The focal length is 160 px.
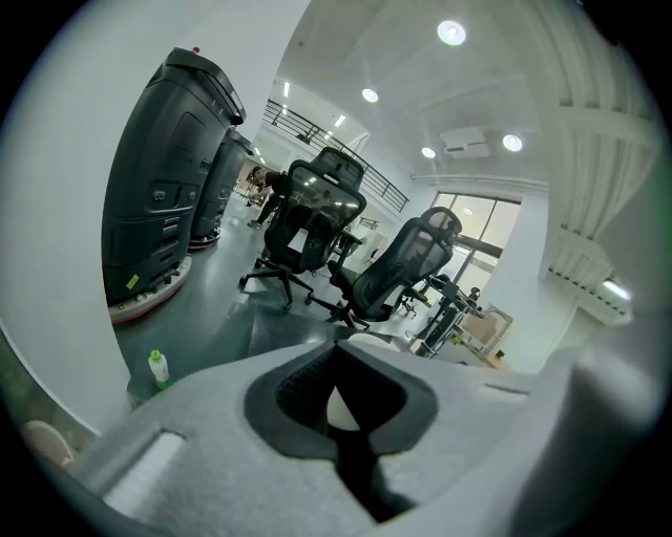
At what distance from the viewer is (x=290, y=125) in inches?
152.72

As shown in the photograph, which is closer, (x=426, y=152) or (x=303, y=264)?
(x=303, y=264)

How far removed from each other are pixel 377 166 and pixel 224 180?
566.2cm

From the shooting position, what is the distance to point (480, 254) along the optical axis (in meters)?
3.790

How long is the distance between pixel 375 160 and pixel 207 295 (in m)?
6.291

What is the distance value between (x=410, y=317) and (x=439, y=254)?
2.254 m

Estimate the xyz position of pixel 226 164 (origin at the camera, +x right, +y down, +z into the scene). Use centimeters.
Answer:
(-82.3, -77.2, 92.6)

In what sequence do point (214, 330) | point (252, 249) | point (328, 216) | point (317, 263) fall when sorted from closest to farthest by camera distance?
point (214, 330) < point (328, 216) < point (317, 263) < point (252, 249)

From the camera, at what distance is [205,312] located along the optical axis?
0.711m

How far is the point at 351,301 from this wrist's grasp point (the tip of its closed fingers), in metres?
0.900

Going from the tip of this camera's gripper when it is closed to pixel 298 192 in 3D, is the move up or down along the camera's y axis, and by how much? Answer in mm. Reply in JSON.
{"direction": "up", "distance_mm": 508}

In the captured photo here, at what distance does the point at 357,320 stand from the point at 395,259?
784 millimetres

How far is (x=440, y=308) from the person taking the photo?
180.6 cm

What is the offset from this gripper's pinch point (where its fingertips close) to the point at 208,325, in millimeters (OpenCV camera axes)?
(-662, 252, 547)

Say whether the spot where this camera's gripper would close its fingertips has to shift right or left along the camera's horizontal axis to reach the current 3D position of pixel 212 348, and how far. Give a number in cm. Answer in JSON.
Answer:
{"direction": "left", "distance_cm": 57.2}

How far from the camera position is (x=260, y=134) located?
12.100 ft

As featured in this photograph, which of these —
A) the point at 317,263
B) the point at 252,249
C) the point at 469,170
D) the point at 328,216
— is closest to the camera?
the point at 328,216

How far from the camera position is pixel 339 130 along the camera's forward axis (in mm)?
4527

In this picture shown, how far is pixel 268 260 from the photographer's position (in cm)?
158.8

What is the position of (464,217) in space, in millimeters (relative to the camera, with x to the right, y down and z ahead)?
(4360, -1659, 4374)

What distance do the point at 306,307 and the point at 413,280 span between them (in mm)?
882

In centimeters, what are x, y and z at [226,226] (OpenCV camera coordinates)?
(-154.0, -57.1, 193.5)

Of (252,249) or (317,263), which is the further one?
(252,249)

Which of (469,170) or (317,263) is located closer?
(317,263)

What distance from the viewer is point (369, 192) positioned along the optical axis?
5289mm

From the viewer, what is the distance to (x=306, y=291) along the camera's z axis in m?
1.593

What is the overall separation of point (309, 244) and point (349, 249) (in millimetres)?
275
